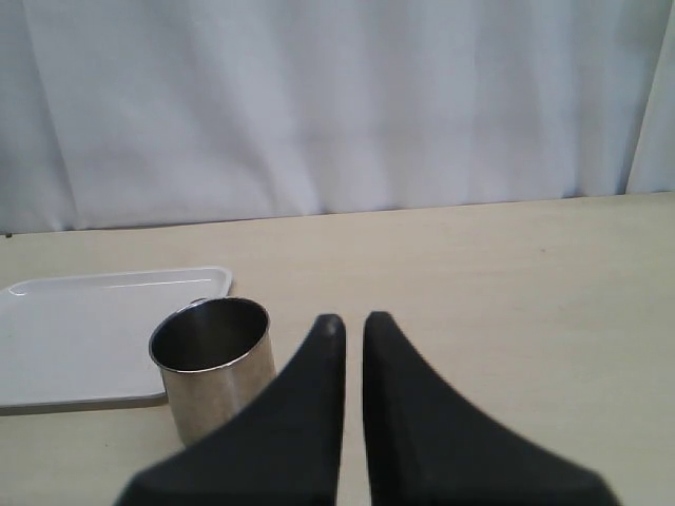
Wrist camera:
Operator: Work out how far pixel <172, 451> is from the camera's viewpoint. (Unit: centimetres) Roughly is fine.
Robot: around 37 centimetres
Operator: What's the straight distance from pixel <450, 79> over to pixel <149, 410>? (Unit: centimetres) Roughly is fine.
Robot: around 49 centimetres
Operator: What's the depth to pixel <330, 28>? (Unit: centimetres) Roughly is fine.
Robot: around 61 centimetres
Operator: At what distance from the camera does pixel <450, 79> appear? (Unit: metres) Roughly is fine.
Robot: around 0.63 metres
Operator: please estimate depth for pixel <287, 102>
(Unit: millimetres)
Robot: around 654 millimetres
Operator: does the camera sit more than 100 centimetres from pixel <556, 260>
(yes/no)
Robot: no
